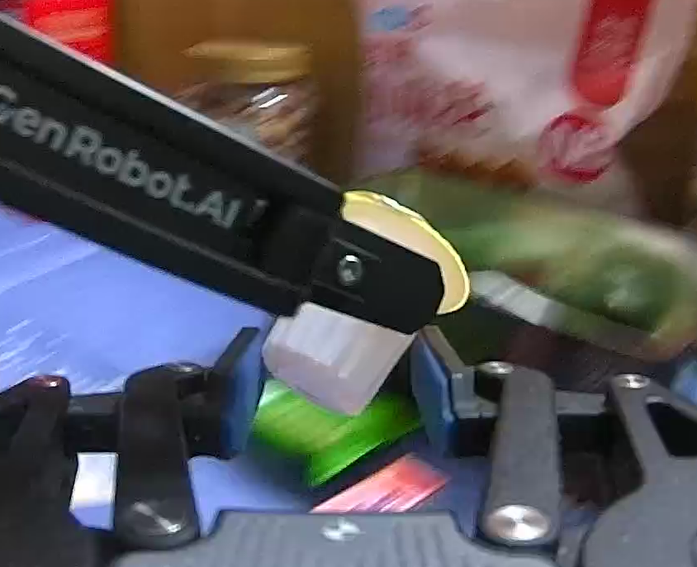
Query: Distance of the pink box at x=385, y=482 relative to the cup at x=335, y=359? Round it.
Result: roughly 4 inches
Query: Which object has the greater depth, the spot at pixel x=504, y=49 or the cup at x=335, y=359?
Result: the spot at pixel x=504, y=49
Query: Check whether the distance from the camera to the pink box at x=385, y=482 exceeds 5 inches. (yes/no)
Result: yes
Query: From this vantage point, how far off is the green packet at x=335, y=435? Round it.
Result: roughly 9 inches
Query: From where this photo was taken, how far away is the spot at pixel x=59, y=6? Round it.
Result: roughly 17 inches
Query: Measure how far the spot at pixel x=680, y=41 and the green packet at x=335, y=435 are from each other. Round it.
Result: roughly 12 inches
